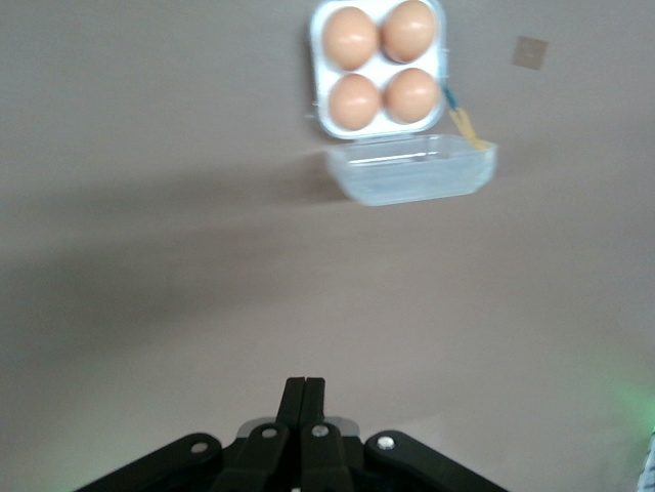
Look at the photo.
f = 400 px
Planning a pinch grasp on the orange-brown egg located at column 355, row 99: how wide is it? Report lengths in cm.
4.0 cm.
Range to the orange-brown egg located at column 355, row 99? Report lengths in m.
0.296 m.
